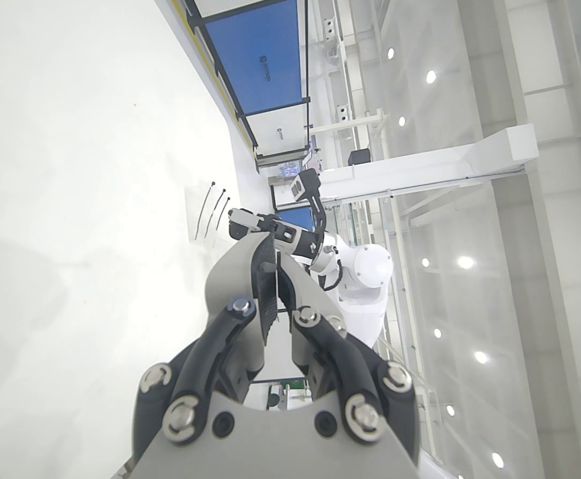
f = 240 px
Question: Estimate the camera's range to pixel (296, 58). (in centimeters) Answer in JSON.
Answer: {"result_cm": 176.5}

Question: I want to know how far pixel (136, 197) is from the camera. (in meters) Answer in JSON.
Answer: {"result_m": 0.253}

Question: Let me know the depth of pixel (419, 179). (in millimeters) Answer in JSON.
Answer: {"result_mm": 3171}

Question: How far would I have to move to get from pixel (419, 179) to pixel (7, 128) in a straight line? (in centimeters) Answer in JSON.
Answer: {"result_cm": 358.8}

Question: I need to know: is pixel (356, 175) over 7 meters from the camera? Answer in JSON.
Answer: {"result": false}

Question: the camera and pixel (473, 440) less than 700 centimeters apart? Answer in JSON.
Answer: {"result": true}

